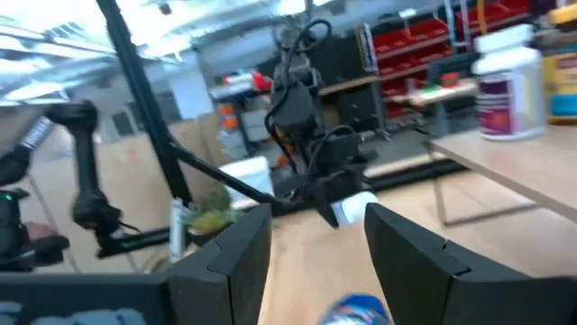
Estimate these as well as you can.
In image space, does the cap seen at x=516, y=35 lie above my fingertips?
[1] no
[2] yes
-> 2
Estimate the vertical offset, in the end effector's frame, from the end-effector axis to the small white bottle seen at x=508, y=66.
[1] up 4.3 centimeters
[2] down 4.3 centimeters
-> 1
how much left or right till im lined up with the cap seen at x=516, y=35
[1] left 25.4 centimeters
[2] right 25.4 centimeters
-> 2
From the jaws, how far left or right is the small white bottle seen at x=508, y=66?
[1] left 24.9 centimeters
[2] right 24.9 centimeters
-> 2
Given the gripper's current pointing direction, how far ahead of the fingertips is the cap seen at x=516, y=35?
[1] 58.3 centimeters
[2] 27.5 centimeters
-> 2
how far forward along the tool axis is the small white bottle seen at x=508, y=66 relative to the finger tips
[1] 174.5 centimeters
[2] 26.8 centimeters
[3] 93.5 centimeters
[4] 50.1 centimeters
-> 2
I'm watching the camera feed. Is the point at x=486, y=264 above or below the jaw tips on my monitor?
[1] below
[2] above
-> 1
